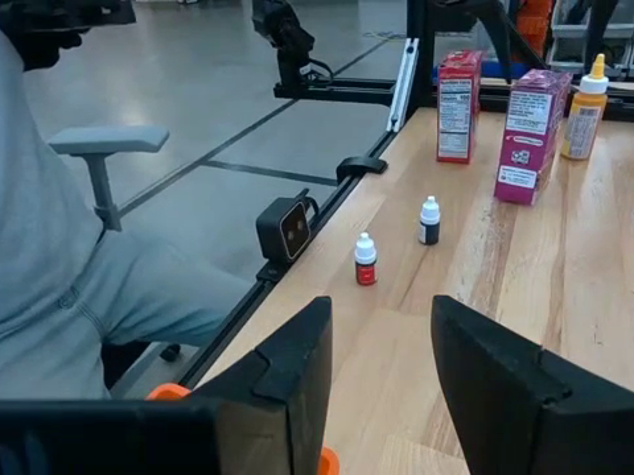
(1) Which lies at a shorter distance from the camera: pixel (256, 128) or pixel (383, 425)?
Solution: pixel (383, 425)
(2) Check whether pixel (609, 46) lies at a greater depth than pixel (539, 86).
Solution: yes
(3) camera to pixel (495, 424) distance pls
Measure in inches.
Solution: 2.7 inches
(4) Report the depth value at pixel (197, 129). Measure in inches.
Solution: 120.9 inches
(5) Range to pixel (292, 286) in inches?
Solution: 15.0 inches
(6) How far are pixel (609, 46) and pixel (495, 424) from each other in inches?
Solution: 93.6 inches
